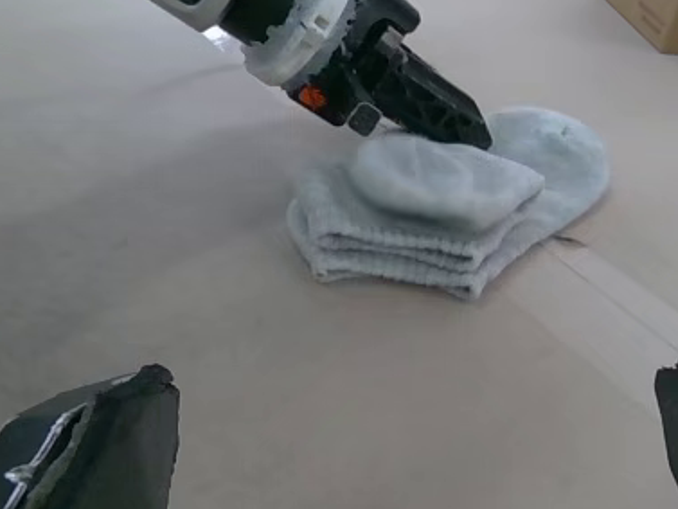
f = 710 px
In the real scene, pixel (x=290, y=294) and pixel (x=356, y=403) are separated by 6.1 centimetres, point to point.
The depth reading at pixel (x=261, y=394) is 23.4 centimetres.
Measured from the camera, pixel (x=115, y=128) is 36.5 centimetres away.
